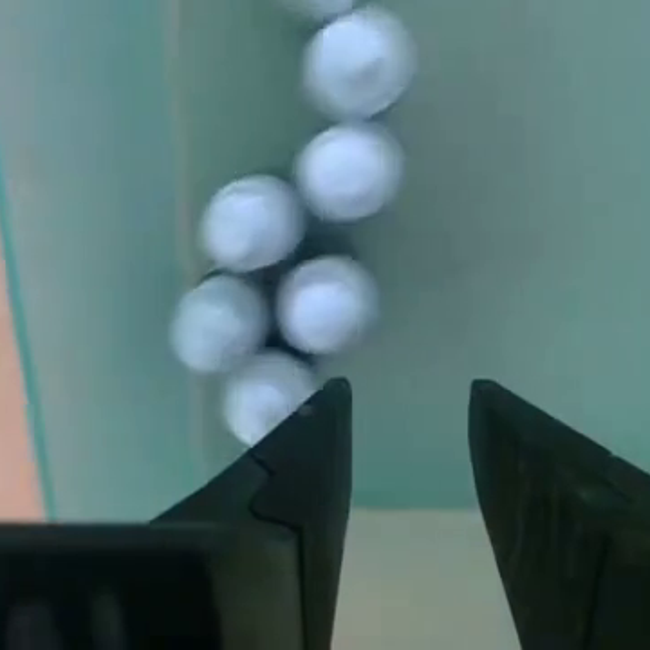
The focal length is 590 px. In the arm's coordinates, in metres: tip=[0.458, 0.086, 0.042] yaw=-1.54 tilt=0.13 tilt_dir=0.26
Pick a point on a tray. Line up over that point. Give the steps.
Tray: pixel (589, 215)
Where the gripper would land: (394, 353)
Offset right in the image ≈ 0.047 m
Offset up in the image ≈ 0.037 m
Image right, in the arm's axes = (cos(yaw), sin(yaw)) = (cos(-1.54), sin(-1.54)) = (0.031, -1.000)
Image up, in the arm's axes = (-sin(yaw), cos(yaw)) = (1.000, 0.031)
Move = offset right · image right + offset up · image up = 0.047 · (0.031, -1.000) + 0.037 · (1.000, 0.031) = (0.038, -0.046) m
New position = tip + move = (0.458, 0.086) + (0.038, -0.046) = (0.496, 0.040) m
Distance to move = √(0.038² + (-0.046)²) = 0.060 m
Lined up before moving (within 0.02 m)? 0.060 ≥ 0.02, so no
